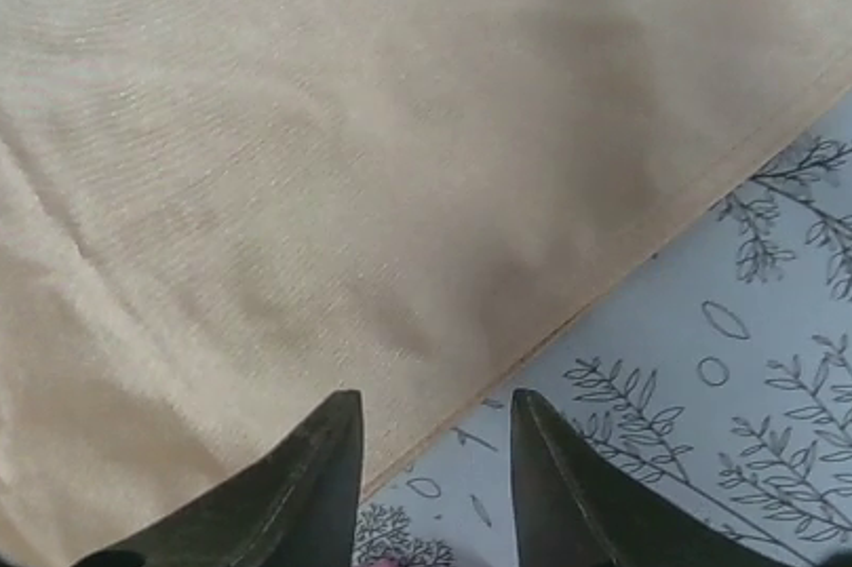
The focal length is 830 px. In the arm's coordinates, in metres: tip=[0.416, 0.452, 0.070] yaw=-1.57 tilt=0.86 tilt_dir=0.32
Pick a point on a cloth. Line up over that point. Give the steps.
Cloth: pixel (349, 79)
Spot straight below the gripper: (506, 374)
Error right in the picture ≈ -0.040 m
Error up in the picture ≈ 0.070 m
Picture right, in the arm's axes = (cos(yaw), sin(yaw)) = (cos(-1.57), sin(-1.57)) = (0.001, -1.000)
Picture up, in the arm's axes = (-sin(yaw), cos(yaw)) = (1.000, 0.001)
Move = error right * picture right + error up * picture up = -0.040 * (0.001, -1.000) + 0.070 * (1.000, 0.001) = (0.070, 0.040) m
Goal = tip + move = (0.416, 0.452) + (0.070, 0.040) = (0.486, 0.492) m
Length of the move = sqrt(0.070^2 + 0.040^2) = 0.081 m
Lined up before moving (within 0.02 m)? 0.081 >= 0.02, so no
